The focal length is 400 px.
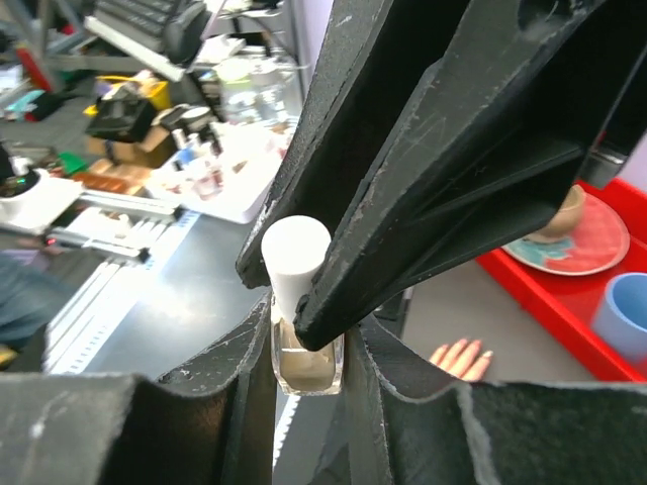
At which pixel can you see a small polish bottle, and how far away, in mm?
[307,361], 110 mm

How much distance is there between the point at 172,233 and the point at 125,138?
1.696 m

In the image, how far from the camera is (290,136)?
919mm

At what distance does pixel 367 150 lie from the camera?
94 mm

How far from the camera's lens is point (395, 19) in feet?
0.249

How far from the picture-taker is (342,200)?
0.100m

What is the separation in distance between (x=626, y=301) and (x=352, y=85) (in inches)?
22.96

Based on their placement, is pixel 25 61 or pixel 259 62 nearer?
pixel 259 62

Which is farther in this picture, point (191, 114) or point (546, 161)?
point (191, 114)

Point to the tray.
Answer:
(551, 293)

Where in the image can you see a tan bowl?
(567,207)

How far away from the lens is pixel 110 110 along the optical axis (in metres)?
2.358

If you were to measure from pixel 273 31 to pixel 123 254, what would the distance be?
0.517m

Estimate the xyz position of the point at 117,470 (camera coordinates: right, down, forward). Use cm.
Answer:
(-1.6, 1.8, 3.1)

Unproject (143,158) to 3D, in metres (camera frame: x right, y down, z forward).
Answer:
(-1.046, -0.509, 2.284)

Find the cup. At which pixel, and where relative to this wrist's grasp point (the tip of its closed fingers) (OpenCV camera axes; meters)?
(622, 318), offset (0.349, 0.064, 0.303)

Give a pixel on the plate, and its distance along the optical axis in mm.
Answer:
[578, 246], 664 mm

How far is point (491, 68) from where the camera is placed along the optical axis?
0.063 meters

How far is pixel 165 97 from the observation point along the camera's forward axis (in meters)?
2.670

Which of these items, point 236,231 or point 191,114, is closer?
point 236,231

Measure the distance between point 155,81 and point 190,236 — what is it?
2333 mm

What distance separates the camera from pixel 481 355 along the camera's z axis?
565 mm
